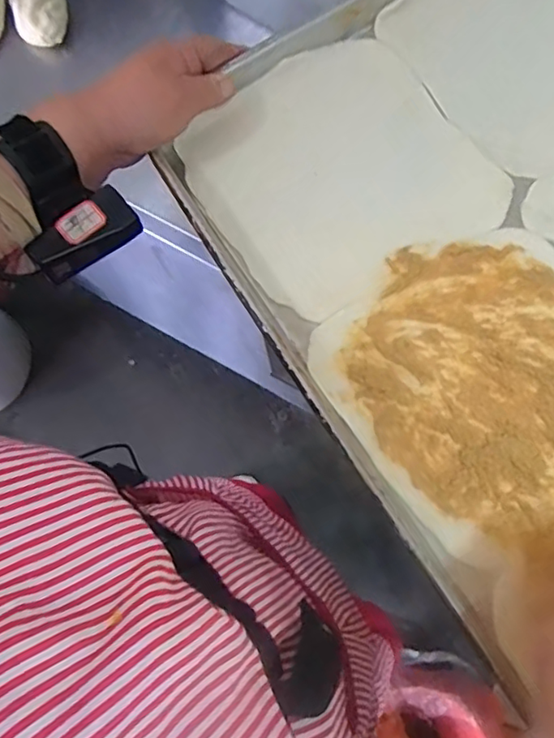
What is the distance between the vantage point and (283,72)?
0.457 m

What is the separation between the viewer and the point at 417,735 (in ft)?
3.718

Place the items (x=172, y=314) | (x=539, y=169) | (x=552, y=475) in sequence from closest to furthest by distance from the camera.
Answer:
(x=552, y=475), (x=539, y=169), (x=172, y=314)

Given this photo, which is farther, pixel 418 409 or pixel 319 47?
pixel 319 47

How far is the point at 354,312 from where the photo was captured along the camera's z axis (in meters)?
0.405

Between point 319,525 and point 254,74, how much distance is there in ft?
3.301

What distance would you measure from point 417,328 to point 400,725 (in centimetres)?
105.5

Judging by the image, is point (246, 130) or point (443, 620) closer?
point (246, 130)

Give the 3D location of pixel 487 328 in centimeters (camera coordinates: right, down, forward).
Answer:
(14.3, -2.8, 39.7)

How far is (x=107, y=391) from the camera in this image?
4.587 feet

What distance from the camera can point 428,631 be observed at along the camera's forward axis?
1204 millimetres

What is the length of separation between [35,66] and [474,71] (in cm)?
48.8

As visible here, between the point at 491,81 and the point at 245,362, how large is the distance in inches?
33.69

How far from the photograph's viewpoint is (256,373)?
126.0 centimetres

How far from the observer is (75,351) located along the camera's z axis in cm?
135.0

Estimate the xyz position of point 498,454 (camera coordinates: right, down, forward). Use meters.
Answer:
(0.143, 0.056, 0.375)

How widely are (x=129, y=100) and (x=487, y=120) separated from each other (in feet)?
0.854

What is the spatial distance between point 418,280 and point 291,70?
19.4 centimetres

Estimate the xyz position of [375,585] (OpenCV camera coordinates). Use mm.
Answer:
(211, 466, 1249)

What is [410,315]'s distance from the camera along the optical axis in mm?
401

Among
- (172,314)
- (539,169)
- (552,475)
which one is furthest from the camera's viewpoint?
(172,314)

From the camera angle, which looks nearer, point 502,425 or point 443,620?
point 502,425

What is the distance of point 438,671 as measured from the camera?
0.998m
